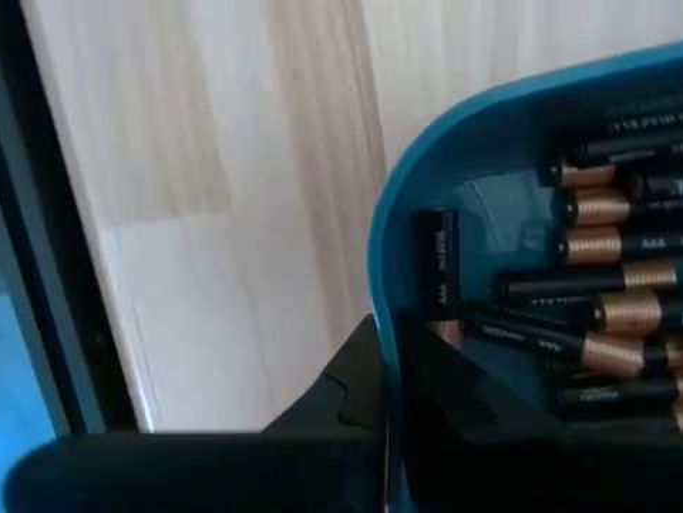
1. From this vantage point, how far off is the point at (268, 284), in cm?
12 centimeters
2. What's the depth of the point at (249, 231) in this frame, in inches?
5 inches
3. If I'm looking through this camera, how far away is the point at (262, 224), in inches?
5 inches
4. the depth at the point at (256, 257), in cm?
12 centimeters
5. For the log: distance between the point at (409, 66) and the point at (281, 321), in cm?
7 centimeters
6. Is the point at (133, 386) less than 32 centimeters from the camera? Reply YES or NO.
YES
